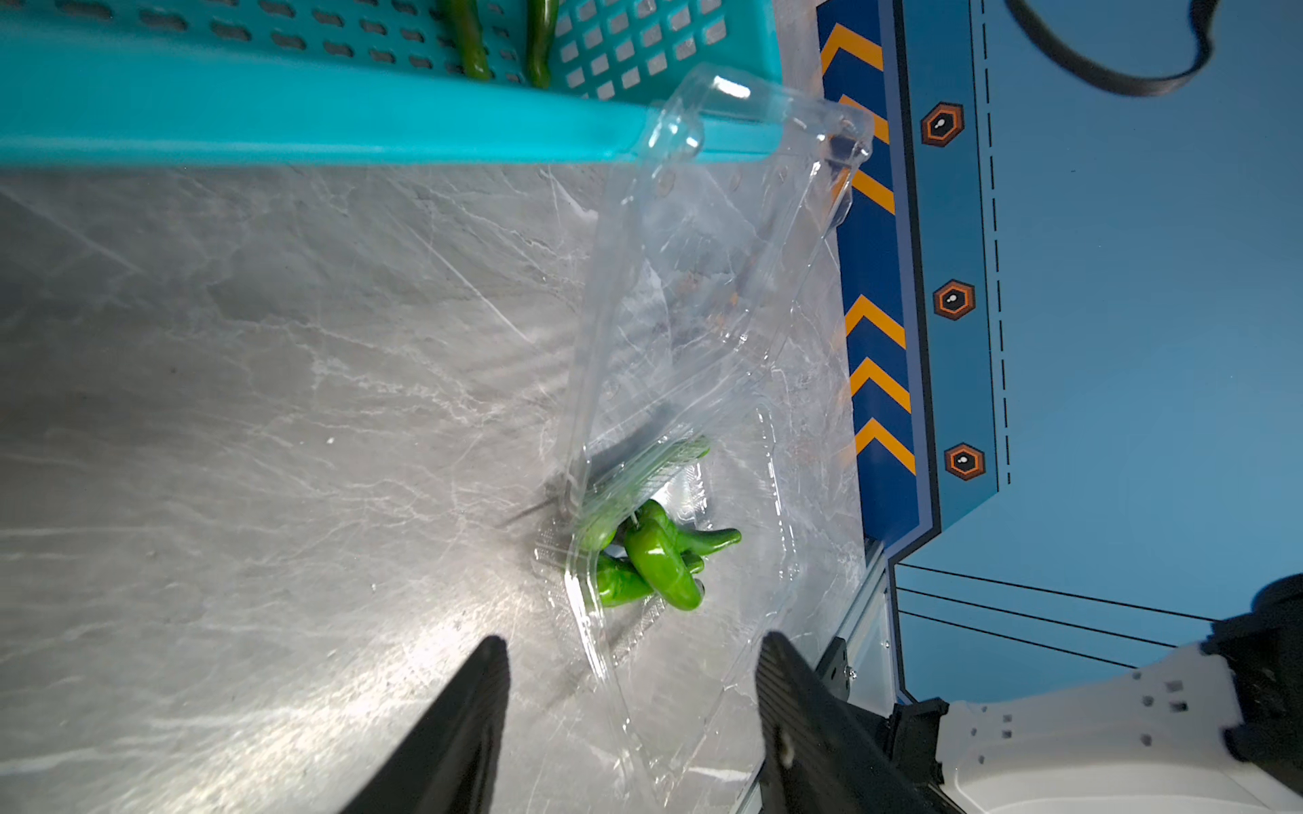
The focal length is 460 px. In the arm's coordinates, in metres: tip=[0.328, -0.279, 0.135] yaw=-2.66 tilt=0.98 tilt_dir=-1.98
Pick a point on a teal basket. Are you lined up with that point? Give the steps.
Teal basket: pixel (156, 80)
Where the gripper would land if it went straight down: (402, 562)
Offset right in the image ≈ -0.073 m
Offset up in the image ≈ 0.082 m
Image right, in the arm's axes = (cos(yaw), sin(yaw)) = (cos(-2.66), sin(-2.66)) = (-0.886, -0.463)
Image up, in the arm's axes = (-sin(yaw), cos(yaw)) = (0.463, -0.886)
Move = offset right × image right + offset up × image up = -0.073 × (-0.886, -0.463) + 0.082 × (0.463, -0.886) = (0.103, -0.039) m
New position = tip + move = (0.328, -0.279) + (0.103, -0.039) = (0.431, -0.318) m
Distance to move = √(0.103² + (-0.039)²) = 0.110 m
Lined up (within 0.02 m)? 0.110 ≥ 0.02, so no
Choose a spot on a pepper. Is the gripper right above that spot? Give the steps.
Pepper: pixel (477, 52)
Where the gripper would land if it went straight down: (402, 562)
Offset right in the image ≈ 0.021 m
Offset up in the image ≈ 0.200 m
Image right, in the arm's axes = (cos(yaw), sin(yaw)) = (cos(-2.66), sin(-2.66)) = (-0.886, -0.463)
Image up, in the arm's axes = (-sin(yaw), cos(yaw)) = (0.463, -0.886)
Move = offset right × image right + offset up × image up = 0.021 × (-0.886, -0.463) + 0.200 × (0.463, -0.886) = (0.074, -0.187) m
New position = tip + move = (0.328, -0.279) + (0.074, -0.187) = (0.402, -0.466) m
Distance to move = √(0.074² + (-0.187)²) = 0.201 m
Lined up (within 0.02 m)? 0.201 ≥ 0.02, so no
